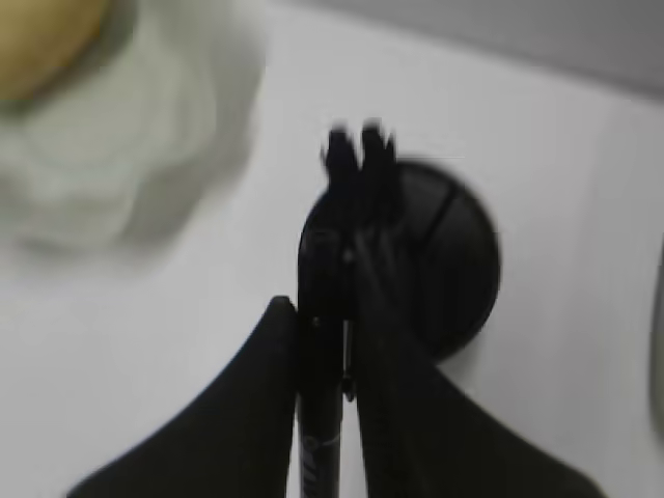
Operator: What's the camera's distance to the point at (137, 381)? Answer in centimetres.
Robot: roughly 28 centimetres
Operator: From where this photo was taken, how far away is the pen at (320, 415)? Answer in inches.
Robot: roughly 5 inches
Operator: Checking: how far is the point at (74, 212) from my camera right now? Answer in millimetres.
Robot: roughly 298 millimetres
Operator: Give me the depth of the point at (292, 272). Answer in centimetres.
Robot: roughly 28 centimetres
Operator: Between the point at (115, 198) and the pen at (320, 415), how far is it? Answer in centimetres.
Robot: roughly 23 centimetres
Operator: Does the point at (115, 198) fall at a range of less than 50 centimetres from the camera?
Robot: yes
